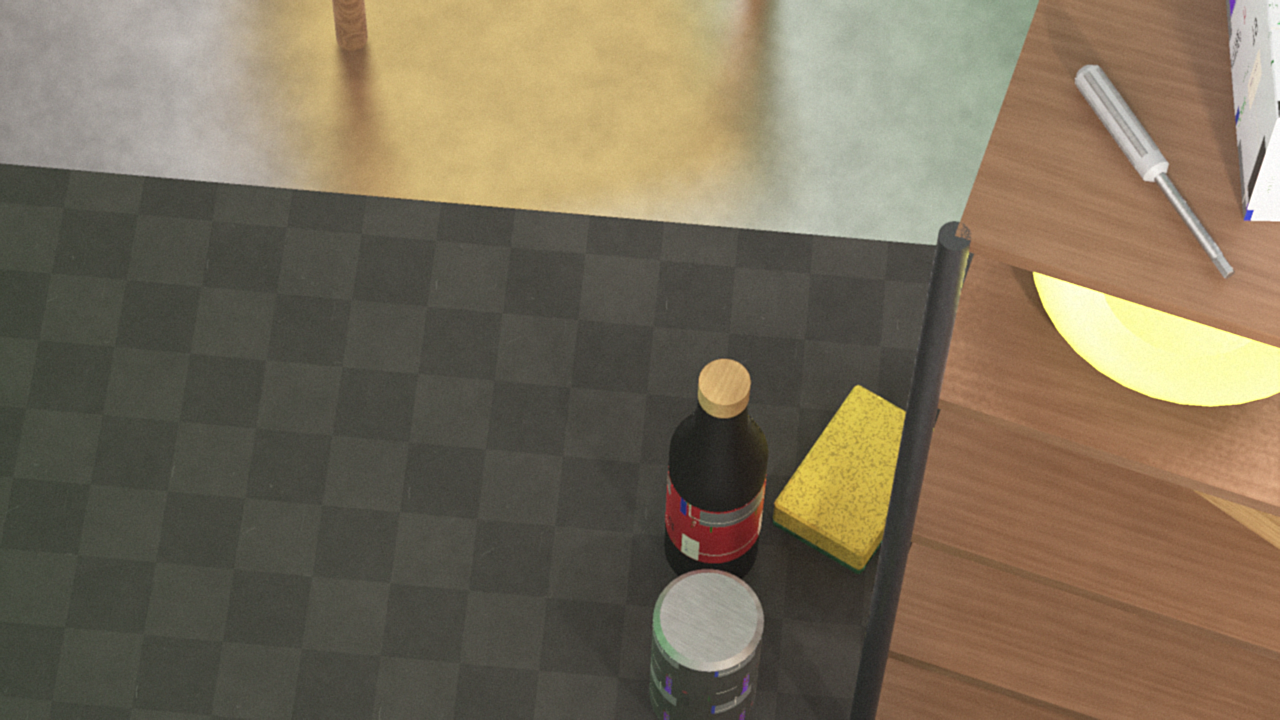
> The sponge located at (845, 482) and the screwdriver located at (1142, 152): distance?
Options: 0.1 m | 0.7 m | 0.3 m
0.7 m
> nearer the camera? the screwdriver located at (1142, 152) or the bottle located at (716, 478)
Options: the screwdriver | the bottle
the screwdriver
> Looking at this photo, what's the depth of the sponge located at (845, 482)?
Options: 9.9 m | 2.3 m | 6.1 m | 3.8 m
2.3 m
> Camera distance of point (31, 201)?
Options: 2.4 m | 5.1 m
2.4 m
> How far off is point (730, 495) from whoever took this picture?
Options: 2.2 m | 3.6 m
2.2 m
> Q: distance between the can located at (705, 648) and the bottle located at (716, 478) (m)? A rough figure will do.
0.1 m.
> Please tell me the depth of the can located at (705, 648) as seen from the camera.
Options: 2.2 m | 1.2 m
2.2 m
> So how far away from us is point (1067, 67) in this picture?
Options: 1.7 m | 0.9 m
1.7 m
